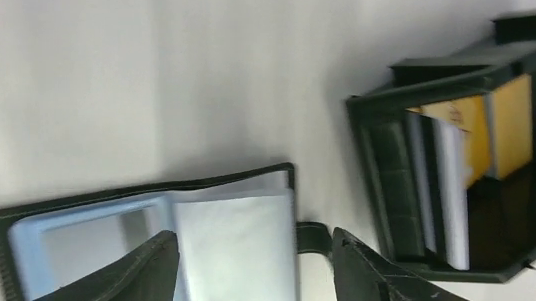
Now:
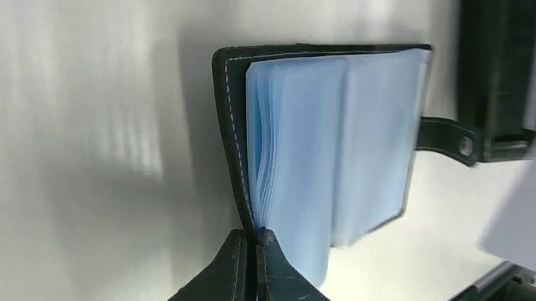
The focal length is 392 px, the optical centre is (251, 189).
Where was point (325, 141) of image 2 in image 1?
hidden
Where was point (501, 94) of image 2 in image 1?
[393, 221]
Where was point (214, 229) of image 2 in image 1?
out of view
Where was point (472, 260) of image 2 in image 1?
out of view
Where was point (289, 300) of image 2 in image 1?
on the gripper
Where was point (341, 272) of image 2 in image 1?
out of view
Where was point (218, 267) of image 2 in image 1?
on the gripper
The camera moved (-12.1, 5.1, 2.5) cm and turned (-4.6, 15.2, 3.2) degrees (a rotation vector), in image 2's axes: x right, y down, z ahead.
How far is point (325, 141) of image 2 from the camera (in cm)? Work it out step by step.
Match in image 1: hidden, so can't triangulate
Depth by eye ≈ 16.2 cm
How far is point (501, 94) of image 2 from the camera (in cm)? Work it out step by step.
Match in image 1: (393, 221)
Lens distortion: small
With the camera's turn undone = (393, 221) rotated by (4.6, -15.2, -3.2) degrees = (284, 184)
Parallax in x = 284 − 501 = -217 px
Pixels from centre = 284 − 251 = 33 px
Depth = (focal length × move right − pixels from centre × move ahead) ÷ parallax = (392 × (-12.1) − 33 × 2.5) ÷ (-217) = (-4743.2 − 82.5) ÷ (-217) = -4825.7 ÷ (-217) = 22.2 cm
